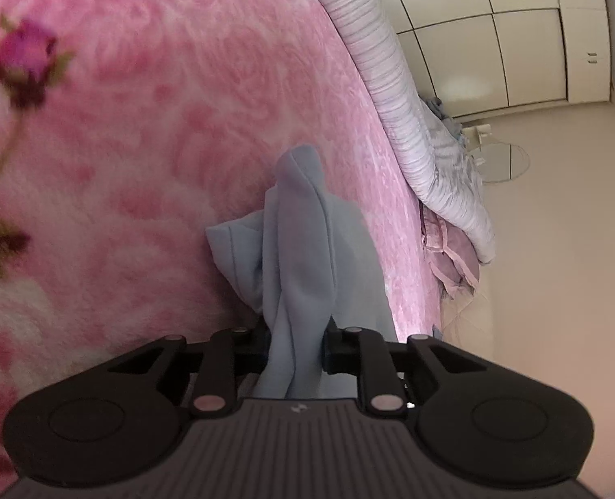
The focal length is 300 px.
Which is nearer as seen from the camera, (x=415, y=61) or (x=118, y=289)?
(x=118, y=289)

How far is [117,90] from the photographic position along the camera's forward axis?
0.129 metres

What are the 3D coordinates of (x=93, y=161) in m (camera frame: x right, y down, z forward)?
(-0.102, -0.041, 0.114)

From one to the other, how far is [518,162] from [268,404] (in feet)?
7.819

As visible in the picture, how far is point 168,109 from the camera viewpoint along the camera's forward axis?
6.52 inches

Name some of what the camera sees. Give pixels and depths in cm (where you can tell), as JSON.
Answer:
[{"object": "striped white-and-lilac quilt", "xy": [390, 93]}, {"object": "pink floral blanket", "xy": [142, 167], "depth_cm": 14.3}, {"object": "pale blue garment", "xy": [305, 244]}]

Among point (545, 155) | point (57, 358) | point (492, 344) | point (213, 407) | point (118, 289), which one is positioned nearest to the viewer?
point (213, 407)

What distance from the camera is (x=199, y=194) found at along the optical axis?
0.596ft

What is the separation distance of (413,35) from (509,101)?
98.4 centimetres

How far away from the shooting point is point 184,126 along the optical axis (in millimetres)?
177

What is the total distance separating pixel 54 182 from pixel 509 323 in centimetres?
176.7

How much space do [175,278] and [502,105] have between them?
2.679 metres

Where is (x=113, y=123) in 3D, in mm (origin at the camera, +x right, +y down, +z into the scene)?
(-102, -66, 126)

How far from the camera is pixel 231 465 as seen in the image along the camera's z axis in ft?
0.141

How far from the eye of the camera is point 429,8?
1.423 metres

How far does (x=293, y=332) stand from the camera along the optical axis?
11.7 centimetres

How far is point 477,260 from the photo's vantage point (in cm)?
121.6

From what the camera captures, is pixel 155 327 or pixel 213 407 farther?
pixel 155 327
